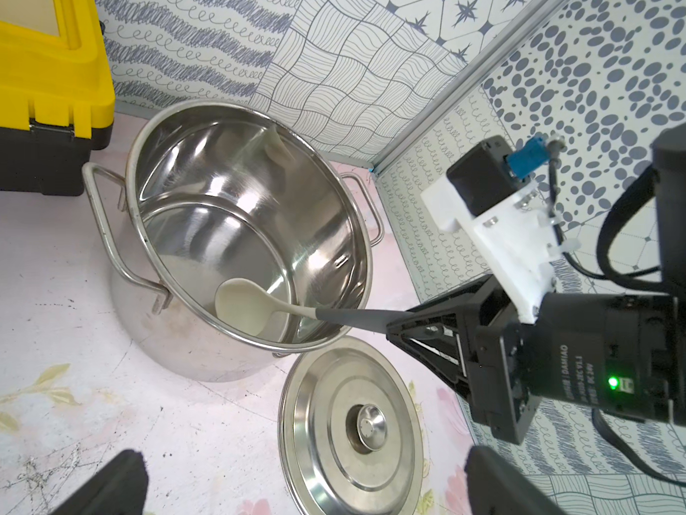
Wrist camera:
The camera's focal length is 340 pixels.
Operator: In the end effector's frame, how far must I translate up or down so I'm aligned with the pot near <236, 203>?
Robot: 1.9 inches down
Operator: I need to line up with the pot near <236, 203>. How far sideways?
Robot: 4.0 inches left
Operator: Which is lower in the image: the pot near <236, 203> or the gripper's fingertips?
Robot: the gripper's fingertips
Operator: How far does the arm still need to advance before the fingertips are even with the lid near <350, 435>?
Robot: 10.3 inches
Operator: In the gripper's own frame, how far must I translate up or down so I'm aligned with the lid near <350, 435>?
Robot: 12.1 inches down
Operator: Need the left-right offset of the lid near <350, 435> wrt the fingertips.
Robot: 2.5 inches right
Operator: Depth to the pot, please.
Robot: 19.9 inches
